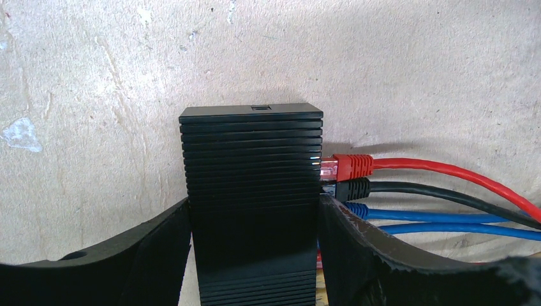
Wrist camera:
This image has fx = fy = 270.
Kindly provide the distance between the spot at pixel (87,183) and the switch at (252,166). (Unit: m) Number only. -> 0.093
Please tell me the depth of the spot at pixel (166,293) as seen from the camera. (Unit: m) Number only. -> 0.097
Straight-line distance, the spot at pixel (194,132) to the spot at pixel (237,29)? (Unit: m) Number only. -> 0.058
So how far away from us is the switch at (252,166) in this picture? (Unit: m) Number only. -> 0.128
